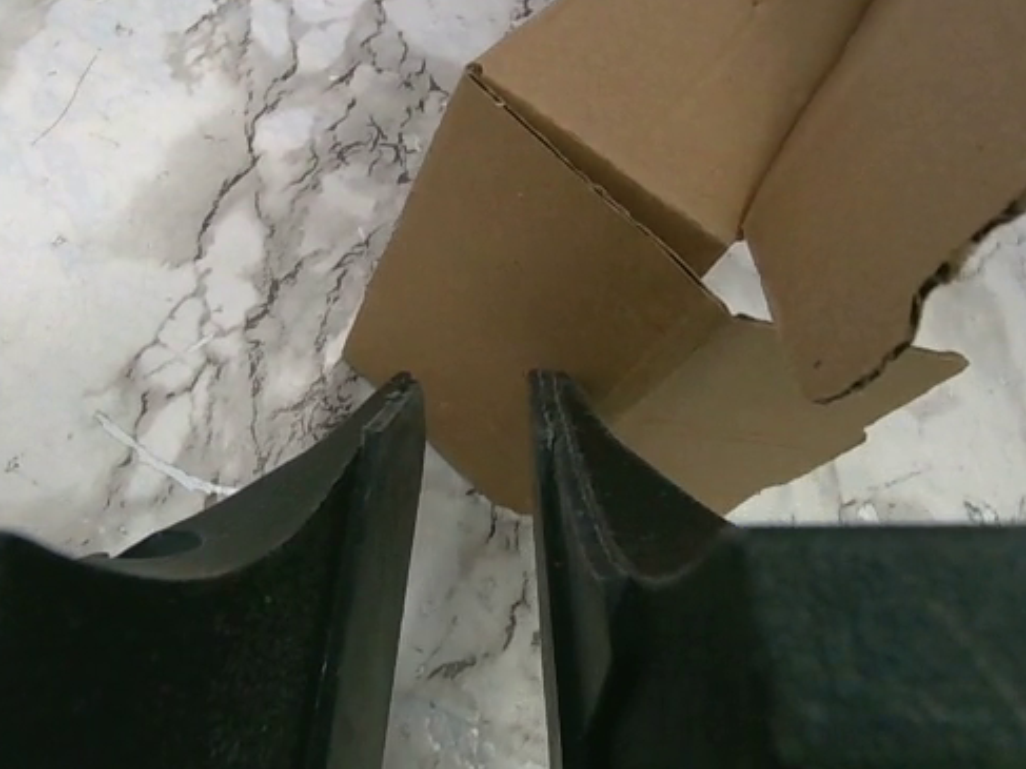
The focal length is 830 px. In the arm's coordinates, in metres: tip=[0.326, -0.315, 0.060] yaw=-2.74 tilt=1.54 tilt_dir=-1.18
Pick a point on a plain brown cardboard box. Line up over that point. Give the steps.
Plain brown cardboard box: pixel (795, 53)
Spot straight below the gripper: (412, 491)
Offset right in the image: about 0.047 m
Offset up in the image: about 0.055 m
Image right, in the arm's axes = (cos(yaw), sin(yaw)) = (cos(-2.74), sin(-2.74)) = (-0.920, -0.391)
Image up, in the arm's axes = (-sin(yaw), cos(yaw)) = (0.391, -0.920)
Move = offset right * image right + offset up * image up = 0.047 * (-0.920, -0.391) + 0.055 * (0.391, -0.920) = (-0.022, -0.069) m
Target = tip + move = (0.326, -0.315) + (-0.022, -0.069) = (0.304, -0.384) m
Distance to move = sqrt((-0.022)^2 + (-0.069)^2) = 0.072 m
Lined up before the move (within 0.02 m)? 0.072 >= 0.02, so no
